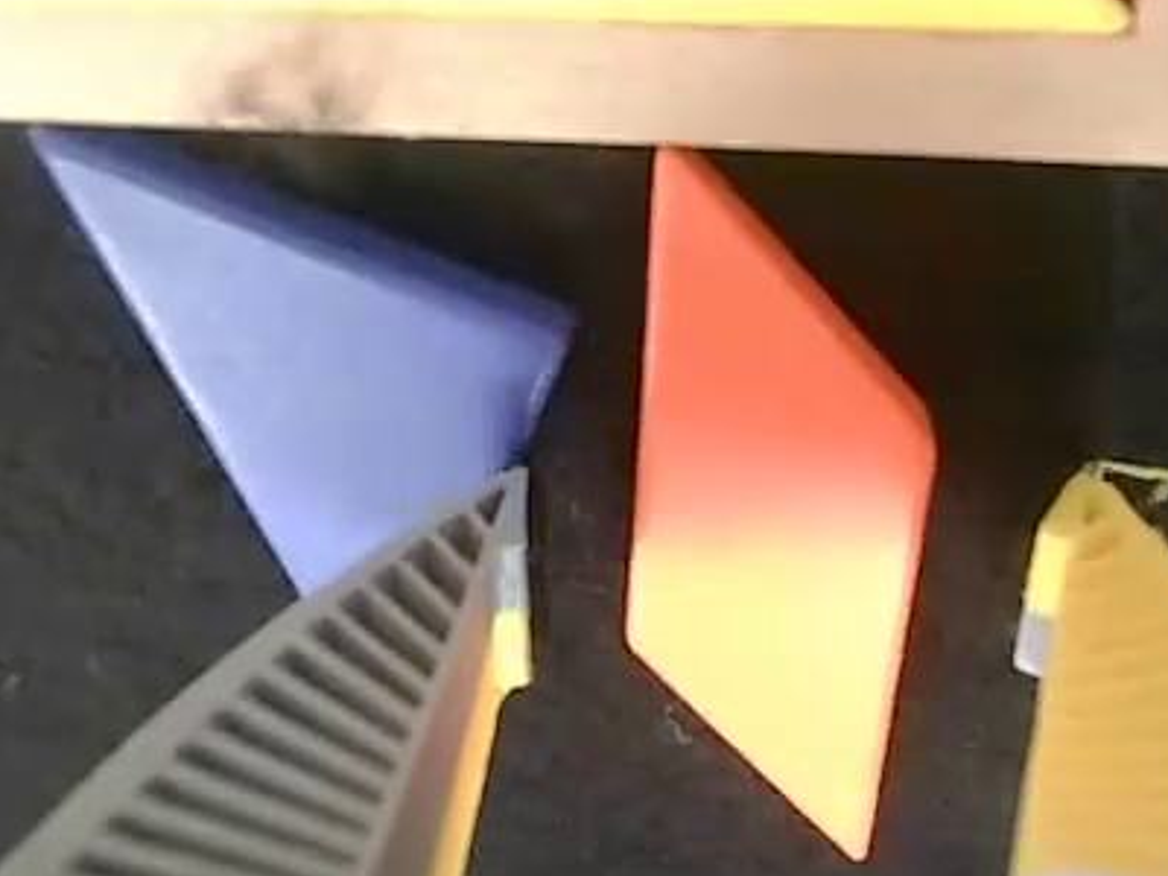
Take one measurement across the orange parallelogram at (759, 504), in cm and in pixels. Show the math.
Actual size ~ 2.7 cm
Endpoints: (635, 497), (926, 515)
Size in pixels = sqrt((926 - 635)**2 + (515 - 497)**2) = 292 px
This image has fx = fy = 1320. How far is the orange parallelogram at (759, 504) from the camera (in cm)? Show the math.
Depth = focal length * actual size / size in pixels = 1320 * 2.7 / 292 = 12.2 cm
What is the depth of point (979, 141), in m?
0.107
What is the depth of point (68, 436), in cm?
13.9
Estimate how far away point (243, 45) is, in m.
0.113
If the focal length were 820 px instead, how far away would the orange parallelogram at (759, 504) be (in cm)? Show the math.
Depth = focal length * actual size / size in pixels = 820 * 2.7 / 292 = 7.6 cm
